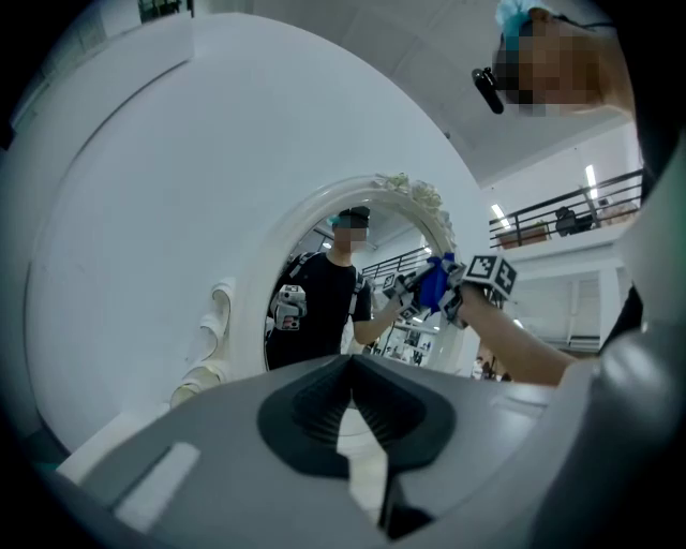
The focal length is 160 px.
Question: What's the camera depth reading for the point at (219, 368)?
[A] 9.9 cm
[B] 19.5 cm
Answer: B

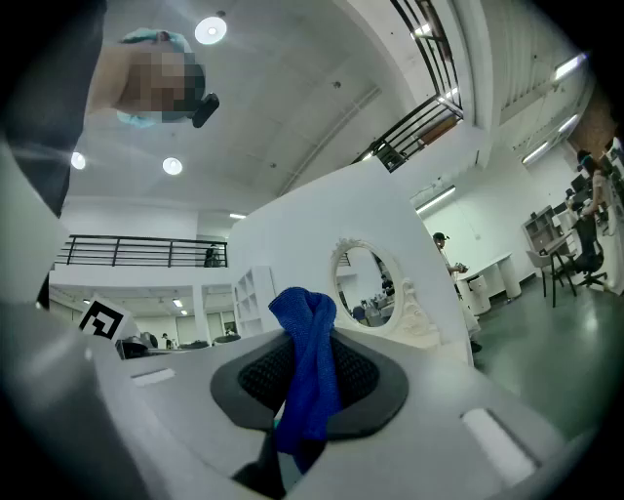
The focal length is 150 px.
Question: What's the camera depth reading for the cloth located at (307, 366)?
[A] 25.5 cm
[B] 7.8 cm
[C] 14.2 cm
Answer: B

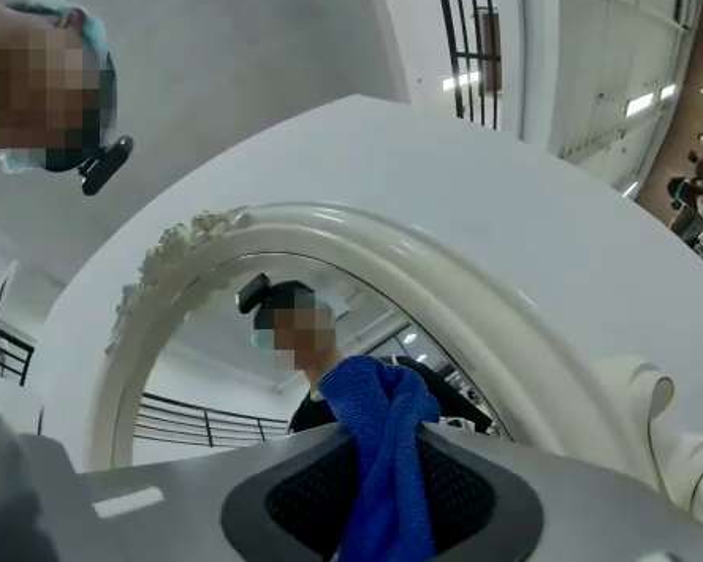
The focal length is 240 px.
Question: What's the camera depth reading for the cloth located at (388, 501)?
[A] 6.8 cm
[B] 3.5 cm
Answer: A

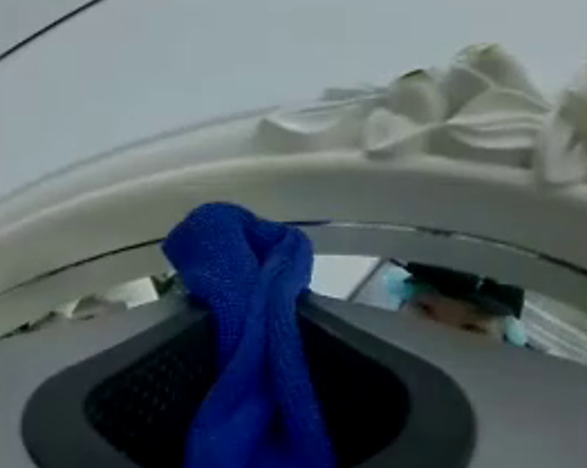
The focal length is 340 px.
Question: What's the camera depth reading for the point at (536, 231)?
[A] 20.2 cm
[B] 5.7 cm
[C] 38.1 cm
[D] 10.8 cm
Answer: D

